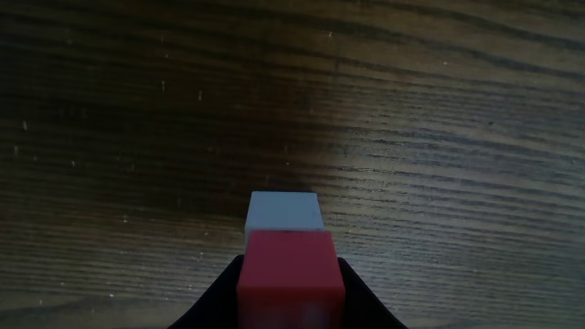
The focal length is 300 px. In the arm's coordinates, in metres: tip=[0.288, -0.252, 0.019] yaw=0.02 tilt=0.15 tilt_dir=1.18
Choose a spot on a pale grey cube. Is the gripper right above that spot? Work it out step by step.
Pale grey cube: pixel (284, 212)
Spot straight below the gripper: (284, 227)
Offset right in the picture ≈ -0.001 m
Offset up in the picture ≈ 0.017 m
Picture right, in the arm's axes = (cos(yaw), sin(yaw)) = (cos(0.02), sin(0.02)) = (1.000, 0.020)
Picture up, in the arm's axes = (-sin(yaw), cos(yaw)) = (-0.020, 1.000)
Move = offset right × picture right + offset up × picture up = -0.001 × (1.000, 0.020) + 0.017 × (-0.020, 1.000) = (-0.001, 0.017) m
New position = tip + move = (0.288, -0.252) + (-0.001, 0.017) = (0.287, -0.235) m
Length of the move = √((-0.001)² + 0.017²) = 0.017 m
Lined up (within 0.02 m)? 0.017 < 0.02, so yes
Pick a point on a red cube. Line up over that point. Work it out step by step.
Red cube: pixel (292, 283)
Spot straight below the gripper: (284, 227)
Offset right in the picture ≈ 0.000 m
Offset up in the picture ≈ 0.016 m (as if seen from straight overhead; perspective puts the point's pixel below the landing spot)
Picture right, in the arm's axes = (cos(yaw), sin(yaw)) = (cos(0.02), sin(0.02)) = (1.000, 0.020)
Picture up, in the arm's axes = (-sin(yaw), cos(yaw)) = (-0.020, 1.000)
Move = offset right × picture right + offset up × picture up = 0.000 × (1.000, 0.020) + 0.016 × (-0.020, 1.000) = (0.000, 0.016) m
New position = tip + move = (0.288, -0.252) + (0.000, 0.016) = (0.288, -0.236) m
Length of the move = √(0.000² + 0.016²) = 0.016 m
Lined up before the move (within 0.02 m)? 0.016 < 0.02, so yes
